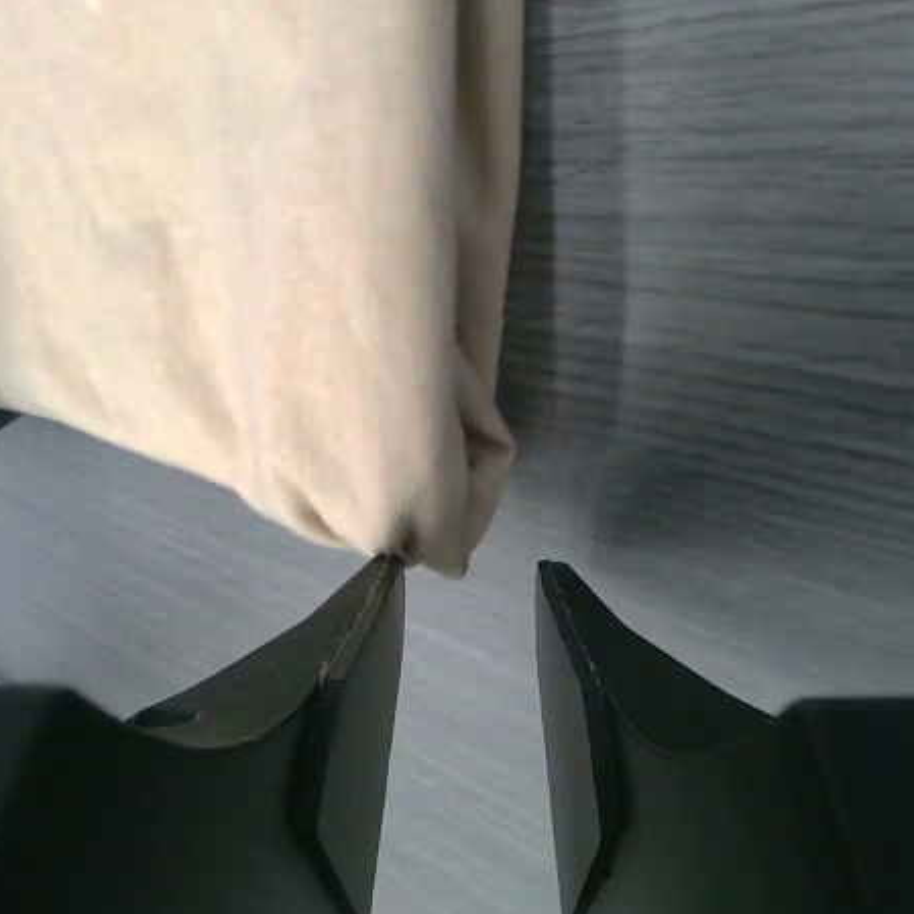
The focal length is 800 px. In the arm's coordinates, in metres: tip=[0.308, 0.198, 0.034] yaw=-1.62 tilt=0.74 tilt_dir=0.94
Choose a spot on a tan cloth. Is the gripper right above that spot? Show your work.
Tan cloth: at (212, 216)
Going straight down, the gripper lands at: (484, 562)
Offset right in the image: about -0.072 m
Offset up in the image: about 0.057 m
Image right, in the arm's axes = (cos(yaw), sin(yaw)) = (cos(-1.62), sin(-1.62)) = (-0.049, -0.999)
Image up, in the arm's axes = (-sin(yaw), cos(yaw)) = (0.999, -0.049)
Move = offset right * image right + offset up * image up = -0.072 * (-0.049, -0.999) + 0.057 * (0.999, -0.049) = (0.060, 0.069) m
Target = tip + move = (0.308, 0.198) + (0.060, 0.069) = (0.368, 0.267) m
Length of the move = sqrt(0.060^2 + 0.069^2) = 0.091 m
Lined up (within 0.02 m)? 0.091 >= 0.02, so no
